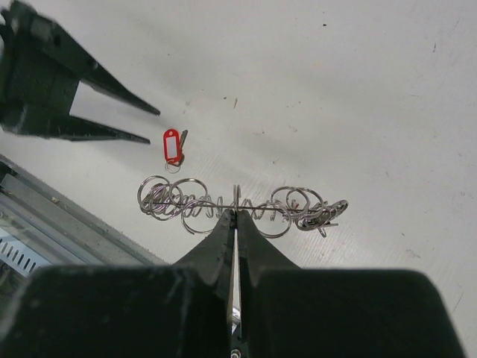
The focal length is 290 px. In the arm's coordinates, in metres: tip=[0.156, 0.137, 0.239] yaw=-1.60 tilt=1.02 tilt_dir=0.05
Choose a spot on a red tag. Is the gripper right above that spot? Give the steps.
Red tag: at (173, 154)
Where the gripper would land: (262, 218)
Gap right in the picture ≈ -0.122 m
Gap up in the picture ≈ 0.086 m
Picture right, in the arm's axes = (cos(yaw), sin(yaw)) = (cos(-1.60), sin(-1.60)) = (-0.029, -1.000)
Picture up, in the arm's axes = (-sin(yaw), cos(yaw)) = (1.000, -0.029)
Move = gap right × picture right + gap up × picture up = -0.122 × (-0.029, -1.000) + 0.086 × (1.000, -0.029) = (0.090, 0.120) m
New position = tip + move = (0.156, 0.137) + (0.090, 0.120) = (0.246, 0.257) m
Distance to move = √(0.090² + 0.120²) = 0.150 m
Lined up (within 0.02 m)? 0.150 ≥ 0.02, so no
